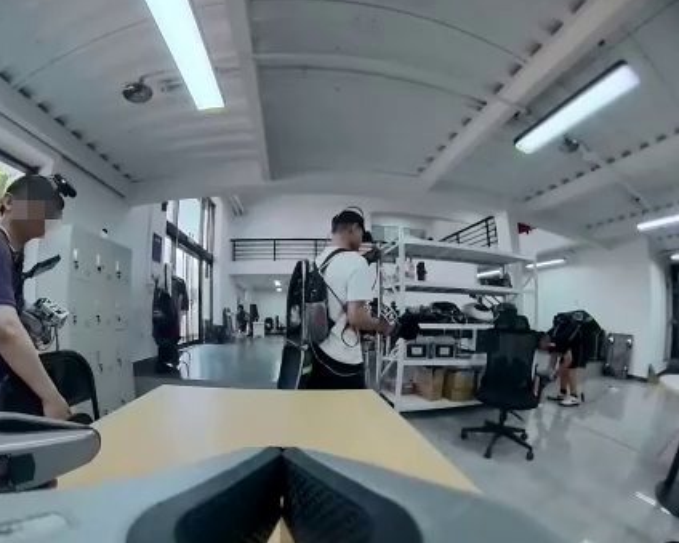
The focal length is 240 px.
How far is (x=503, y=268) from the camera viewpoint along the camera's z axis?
329.0 centimetres

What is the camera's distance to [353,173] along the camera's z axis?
301.5cm

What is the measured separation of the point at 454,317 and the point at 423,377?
70.5cm

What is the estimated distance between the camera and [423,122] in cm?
222.3

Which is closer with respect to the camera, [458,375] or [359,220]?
[359,220]

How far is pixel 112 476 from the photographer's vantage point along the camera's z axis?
226mm

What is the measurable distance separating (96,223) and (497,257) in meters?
4.630

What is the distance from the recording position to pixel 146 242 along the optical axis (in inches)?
112.92

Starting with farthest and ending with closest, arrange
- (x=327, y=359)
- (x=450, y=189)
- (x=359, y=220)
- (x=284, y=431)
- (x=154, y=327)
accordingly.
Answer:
(x=450, y=189) → (x=154, y=327) → (x=359, y=220) → (x=327, y=359) → (x=284, y=431)

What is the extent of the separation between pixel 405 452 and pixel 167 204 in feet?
15.019

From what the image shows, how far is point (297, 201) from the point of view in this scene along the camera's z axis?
5333 mm

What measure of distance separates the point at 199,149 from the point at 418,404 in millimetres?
3482

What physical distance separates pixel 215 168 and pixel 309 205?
9.436ft

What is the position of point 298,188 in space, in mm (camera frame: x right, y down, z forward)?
(-457, -1004, 2886)

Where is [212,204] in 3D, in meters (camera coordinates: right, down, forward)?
(-2.658, -1.564, 4.811)

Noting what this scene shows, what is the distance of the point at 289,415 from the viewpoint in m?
0.681

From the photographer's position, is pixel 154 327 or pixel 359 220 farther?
pixel 154 327

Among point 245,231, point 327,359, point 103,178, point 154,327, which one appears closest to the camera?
point 327,359

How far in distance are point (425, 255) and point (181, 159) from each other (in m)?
2.976

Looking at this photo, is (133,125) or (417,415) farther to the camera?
(417,415)

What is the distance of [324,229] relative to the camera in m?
5.364

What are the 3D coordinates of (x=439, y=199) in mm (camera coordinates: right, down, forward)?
(1341, -981, 3295)

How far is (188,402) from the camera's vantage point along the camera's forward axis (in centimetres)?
68.0
